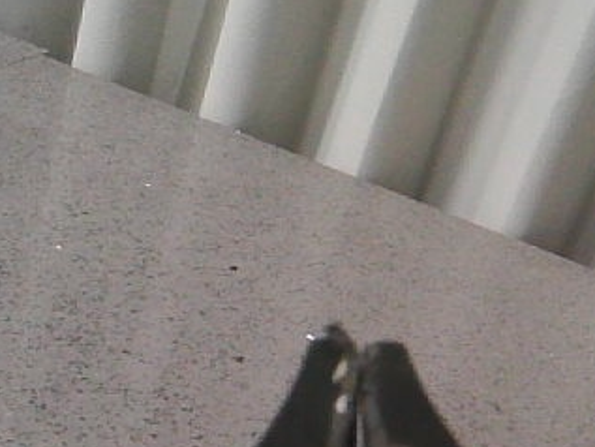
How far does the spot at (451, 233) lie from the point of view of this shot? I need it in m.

0.72 m

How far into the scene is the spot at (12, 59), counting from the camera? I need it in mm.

781 mm

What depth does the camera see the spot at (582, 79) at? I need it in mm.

681 mm

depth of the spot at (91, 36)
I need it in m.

0.80 m

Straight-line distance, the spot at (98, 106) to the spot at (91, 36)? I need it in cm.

9 cm

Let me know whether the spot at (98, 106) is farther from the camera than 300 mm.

Yes

